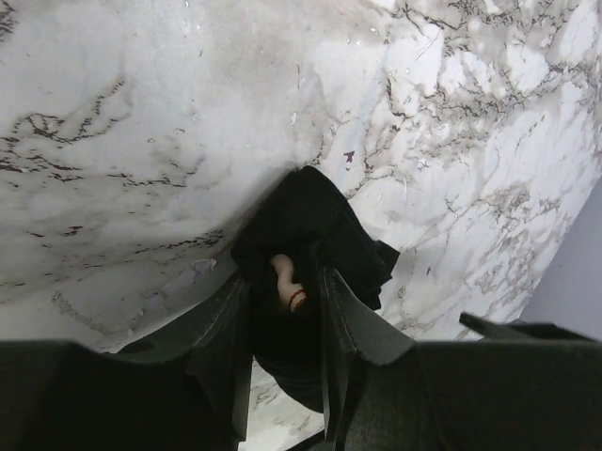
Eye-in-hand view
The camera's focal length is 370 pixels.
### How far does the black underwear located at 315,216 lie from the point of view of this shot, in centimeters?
14.4 cm

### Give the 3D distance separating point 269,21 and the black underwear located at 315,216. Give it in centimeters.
6.8 cm

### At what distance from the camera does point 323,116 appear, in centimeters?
14.3 cm

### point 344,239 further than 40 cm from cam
nope

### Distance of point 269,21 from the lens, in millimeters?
112 mm

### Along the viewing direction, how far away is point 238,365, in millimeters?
99 mm

